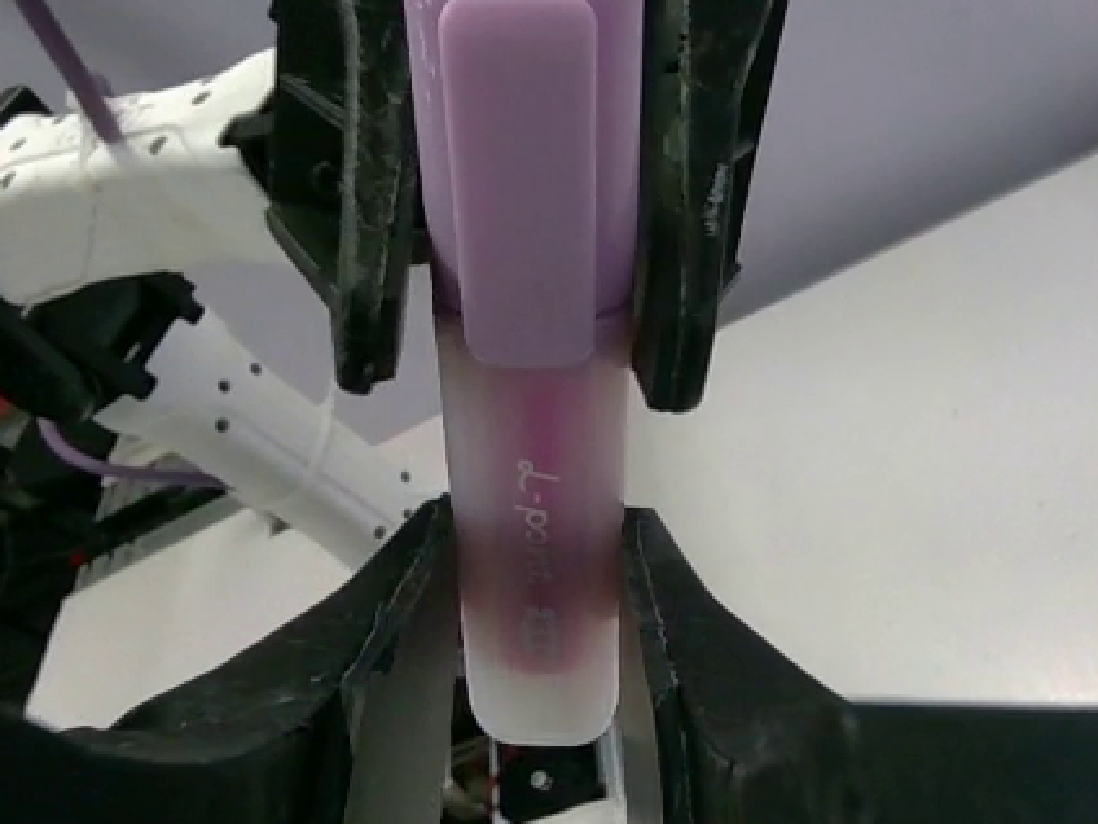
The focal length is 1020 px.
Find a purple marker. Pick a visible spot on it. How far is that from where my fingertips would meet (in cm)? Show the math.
Where the fingertips would meet: at (539, 527), depth: about 14.9 cm
Purple marker: at (524, 1), depth: about 10.1 cm
Ahead = object depth - fingertip depth = 10.1 - 14.9 = -4.8 cm
Right of the fingertips: about 0.0 cm
Down from the fingertips: about -5.8 cm
Straight-line distance = sqrt(ahead^2 + right^2 + down^2) = sqrt((-4.8)^2 + 0.0^2 + (-5.8)^2) = 7.5 cm
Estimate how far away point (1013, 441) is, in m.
0.617
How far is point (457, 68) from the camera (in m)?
0.104
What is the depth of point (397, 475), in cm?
55.4
